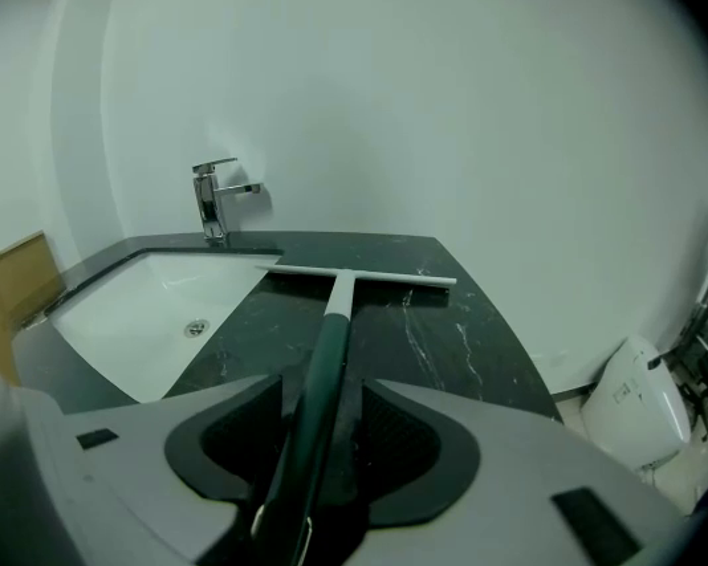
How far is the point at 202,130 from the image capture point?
1.055 feet

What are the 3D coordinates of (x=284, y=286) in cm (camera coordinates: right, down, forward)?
(-8.3, 0.5, 23.0)

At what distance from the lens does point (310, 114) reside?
1.056ft

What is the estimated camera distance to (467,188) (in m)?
0.378

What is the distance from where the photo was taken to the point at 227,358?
0.135 meters

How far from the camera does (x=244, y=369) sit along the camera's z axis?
130mm

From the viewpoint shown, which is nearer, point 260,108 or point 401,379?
point 401,379

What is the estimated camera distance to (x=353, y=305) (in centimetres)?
20.6

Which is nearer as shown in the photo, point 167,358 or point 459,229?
point 167,358

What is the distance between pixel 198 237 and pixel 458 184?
0.611 metres

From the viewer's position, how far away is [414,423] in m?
0.069

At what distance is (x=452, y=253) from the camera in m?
0.449

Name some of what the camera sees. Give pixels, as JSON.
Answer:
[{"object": "squeegee handle", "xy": [326, 350]}]

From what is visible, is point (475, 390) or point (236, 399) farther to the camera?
point (475, 390)

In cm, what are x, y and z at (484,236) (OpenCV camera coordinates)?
(30.4, -10.5, 42.5)

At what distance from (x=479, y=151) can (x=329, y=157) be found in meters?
0.309

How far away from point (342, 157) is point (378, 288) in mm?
294

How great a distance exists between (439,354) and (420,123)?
0.406 meters
